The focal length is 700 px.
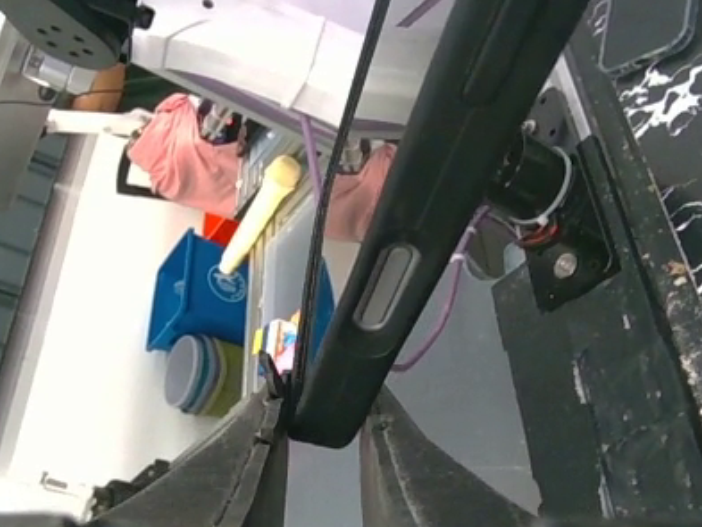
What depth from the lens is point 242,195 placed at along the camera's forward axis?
1.15 m

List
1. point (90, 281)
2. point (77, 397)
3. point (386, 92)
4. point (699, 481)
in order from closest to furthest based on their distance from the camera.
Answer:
point (699, 481) < point (386, 92) < point (77, 397) < point (90, 281)

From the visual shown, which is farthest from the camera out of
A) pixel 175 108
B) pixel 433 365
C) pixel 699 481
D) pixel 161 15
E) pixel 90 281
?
pixel 90 281

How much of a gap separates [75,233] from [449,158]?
2762mm

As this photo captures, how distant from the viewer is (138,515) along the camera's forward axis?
0.246ft

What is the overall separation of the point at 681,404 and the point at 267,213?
74.3cm

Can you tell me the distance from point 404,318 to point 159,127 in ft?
4.66

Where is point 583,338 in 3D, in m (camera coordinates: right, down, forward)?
(0.161, 0.053, 0.490)

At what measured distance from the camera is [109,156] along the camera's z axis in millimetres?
2911

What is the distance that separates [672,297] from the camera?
44.5 centimetres

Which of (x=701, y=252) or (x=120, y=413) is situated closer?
(x=701, y=252)

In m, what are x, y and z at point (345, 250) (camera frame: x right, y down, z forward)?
(-0.007, -0.014, 0.812)

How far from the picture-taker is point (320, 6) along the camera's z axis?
2.473ft

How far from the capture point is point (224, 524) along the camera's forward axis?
73 millimetres

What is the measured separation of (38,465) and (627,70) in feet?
6.92

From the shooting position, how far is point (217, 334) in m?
2.41

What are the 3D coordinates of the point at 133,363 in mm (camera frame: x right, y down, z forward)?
(-783, 360, 2479)

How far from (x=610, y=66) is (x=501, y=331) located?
0.723 ft

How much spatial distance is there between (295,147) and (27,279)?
5.723 ft

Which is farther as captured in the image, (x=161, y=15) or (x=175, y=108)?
(x=175, y=108)

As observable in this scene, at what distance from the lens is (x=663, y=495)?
0.40 m

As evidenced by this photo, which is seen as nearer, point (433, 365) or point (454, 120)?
point (454, 120)

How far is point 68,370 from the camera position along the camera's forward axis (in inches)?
91.57
